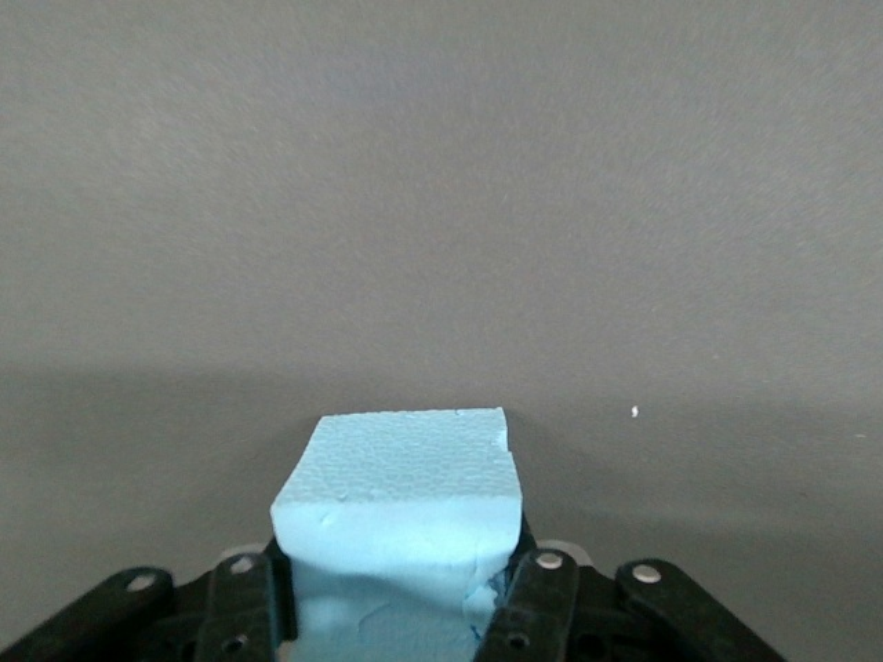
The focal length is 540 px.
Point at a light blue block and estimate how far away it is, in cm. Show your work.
Pixel: (396, 510)
Endpoints: (279, 541), (518, 533)
Span in pixels = sqrt((518 - 279)^2 + (541 - 533)^2) = 239 px
Physical span ≈ 5.6 cm
Depth = focal length * physical span / span in pixels = 540 * 5.6 / 239 = 12.7 cm
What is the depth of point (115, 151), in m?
0.168
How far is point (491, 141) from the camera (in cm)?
16.2
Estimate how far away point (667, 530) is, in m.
0.175
